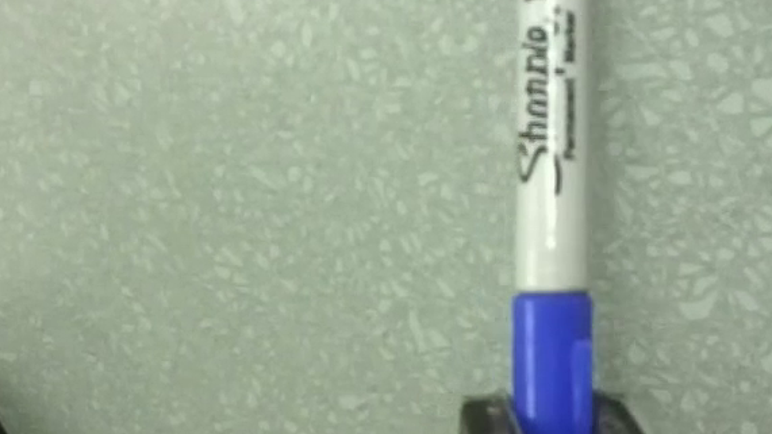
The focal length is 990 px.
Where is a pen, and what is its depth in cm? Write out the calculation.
Position in the image: (555, 125)
Opposite edges: (516, 212), (589, 212)
Size in pixels = 589 - 516 = 73 px
Actual size: about 1.2 cm
Distance from the camera = focal length * actual size / size in pixels = 990 * 1.2 / 73 = 16.3 cm
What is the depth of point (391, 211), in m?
0.241
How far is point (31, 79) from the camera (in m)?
0.295
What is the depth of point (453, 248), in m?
0.235
